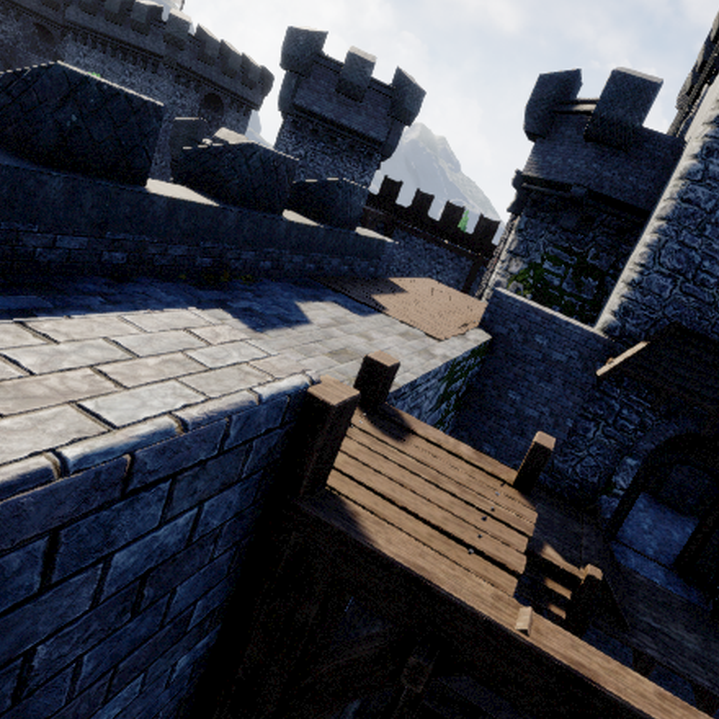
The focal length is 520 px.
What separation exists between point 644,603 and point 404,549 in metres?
10.6

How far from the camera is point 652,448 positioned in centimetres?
1121

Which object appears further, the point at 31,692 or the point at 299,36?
the point at 299,36

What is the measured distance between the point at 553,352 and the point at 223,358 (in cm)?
1053

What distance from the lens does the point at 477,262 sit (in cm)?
2689

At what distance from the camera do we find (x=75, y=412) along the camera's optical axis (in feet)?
6.05

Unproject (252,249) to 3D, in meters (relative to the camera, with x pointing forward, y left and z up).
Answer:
(8.63, 1.68, 1.79)

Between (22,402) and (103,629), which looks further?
(103,629)

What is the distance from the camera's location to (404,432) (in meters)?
4.82

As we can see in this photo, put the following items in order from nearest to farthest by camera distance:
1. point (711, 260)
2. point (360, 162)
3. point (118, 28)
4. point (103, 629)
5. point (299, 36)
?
1. point (103, 629)
2. point (711, 260)
3. point (299, 36)
4. point (360, 162)
5. point (118, 28)

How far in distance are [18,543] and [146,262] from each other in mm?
5887

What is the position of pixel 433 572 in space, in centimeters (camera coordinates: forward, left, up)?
(269, -39, -110)

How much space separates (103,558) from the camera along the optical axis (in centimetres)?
191

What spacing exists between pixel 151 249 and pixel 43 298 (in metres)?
1.89

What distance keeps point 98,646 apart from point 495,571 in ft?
7.28

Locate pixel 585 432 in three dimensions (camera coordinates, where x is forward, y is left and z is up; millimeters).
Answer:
(11868, -5367, -1707)

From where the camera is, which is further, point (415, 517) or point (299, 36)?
point (299, 36)

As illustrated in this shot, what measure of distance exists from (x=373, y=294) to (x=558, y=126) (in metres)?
10.3

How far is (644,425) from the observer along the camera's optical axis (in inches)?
445

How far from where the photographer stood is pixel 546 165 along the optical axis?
16.7 metres

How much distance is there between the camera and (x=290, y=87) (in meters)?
25.5

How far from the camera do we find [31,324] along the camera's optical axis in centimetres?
232

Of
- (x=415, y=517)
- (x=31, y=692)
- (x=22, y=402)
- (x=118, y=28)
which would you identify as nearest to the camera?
(x=22, y=402)
